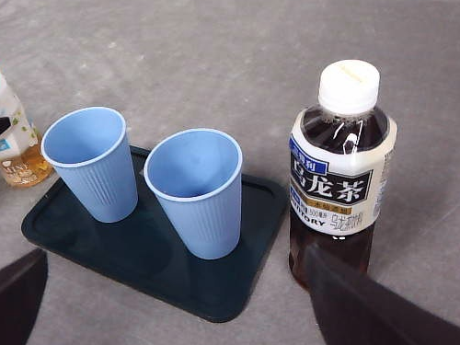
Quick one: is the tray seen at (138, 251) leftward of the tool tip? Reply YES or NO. YES.
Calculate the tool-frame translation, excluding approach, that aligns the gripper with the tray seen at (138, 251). 0.04 m left / 0.17 m down.
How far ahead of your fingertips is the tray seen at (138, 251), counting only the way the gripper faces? Approx. 0.25 m.
